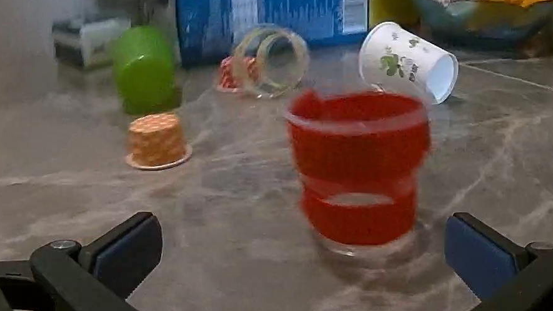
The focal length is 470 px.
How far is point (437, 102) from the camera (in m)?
0.425
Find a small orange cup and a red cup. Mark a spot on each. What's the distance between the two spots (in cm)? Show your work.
Small orange cup: at (157, 141), depth ~ 31.3 cm
Red cup: at (357, 168), depth ~ 19.4 cm
Gap in the image plane ~ 12.3 cm
Depth gap = 31.3 - 19.4 = 11.9 cm
Distance = sqrt(gap in the image plane**2 + depth gap**2) = sqrt(12.3**2 + 11.9**2) = 17.1 cm
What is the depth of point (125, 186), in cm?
29.1
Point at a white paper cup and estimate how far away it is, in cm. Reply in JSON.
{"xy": [407, 60], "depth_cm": 41.7}
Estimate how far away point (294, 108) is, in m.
0.222
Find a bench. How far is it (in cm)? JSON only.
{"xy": [521, 143], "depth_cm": 33.7}
